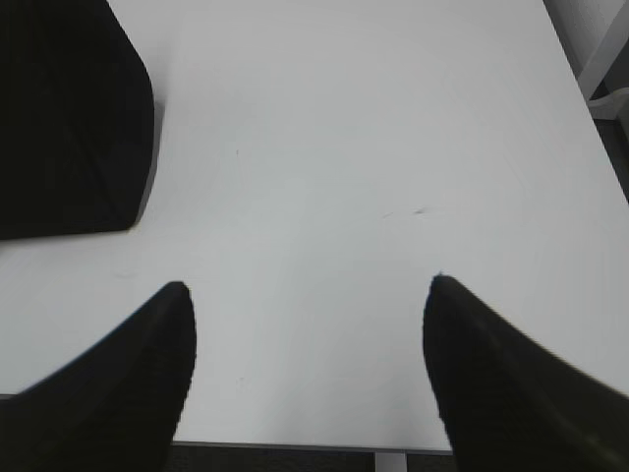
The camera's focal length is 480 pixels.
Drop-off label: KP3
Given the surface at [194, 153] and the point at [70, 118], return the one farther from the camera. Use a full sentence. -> Of the surface at [194, 153] and the point at [70, 118], the one sitting further away is the surface at [194, 153].
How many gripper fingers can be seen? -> Two
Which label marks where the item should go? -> It should go to KP3.
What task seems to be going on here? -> No clear task; the gripper is just over a table, holding nothing visible
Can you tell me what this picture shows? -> A mostly bare, pale tabletop seen from above, with a large black object at the upper left and two dark, blurry gripper fingers at the bottom.
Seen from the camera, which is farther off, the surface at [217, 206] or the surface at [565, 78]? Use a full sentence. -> For the surface at [217, 206] versus the surface at [565, 78], the deeper object is the surface at [565, 78].
